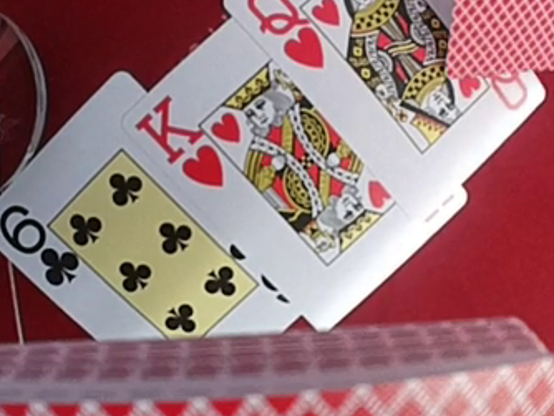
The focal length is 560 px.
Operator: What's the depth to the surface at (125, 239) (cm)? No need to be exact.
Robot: Roughly 15 cm from the viewpoint.
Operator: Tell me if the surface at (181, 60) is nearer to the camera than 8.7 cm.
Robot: nope
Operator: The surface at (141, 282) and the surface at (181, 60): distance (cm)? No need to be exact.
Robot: They're about 6 cm apart.
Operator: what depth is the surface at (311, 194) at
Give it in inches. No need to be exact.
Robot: Approximately 6 in.
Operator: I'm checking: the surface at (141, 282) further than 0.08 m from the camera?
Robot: yep
